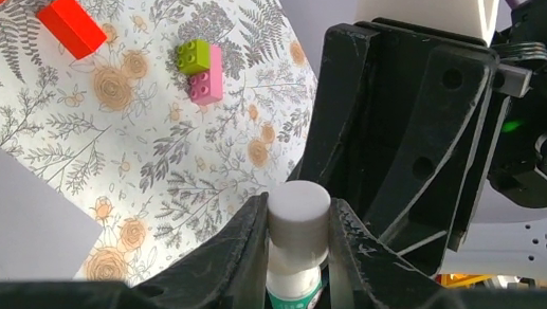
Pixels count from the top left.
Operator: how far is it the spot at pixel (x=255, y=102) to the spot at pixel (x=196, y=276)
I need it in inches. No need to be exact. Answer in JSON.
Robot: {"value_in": 22}
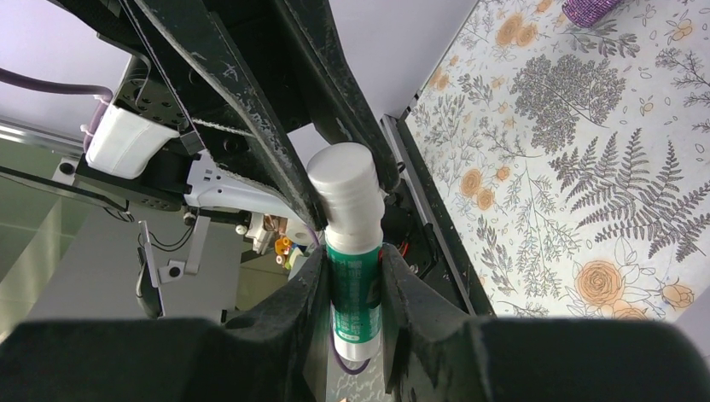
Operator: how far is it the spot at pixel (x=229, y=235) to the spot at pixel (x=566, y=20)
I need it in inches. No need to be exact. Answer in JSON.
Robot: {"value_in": 106}
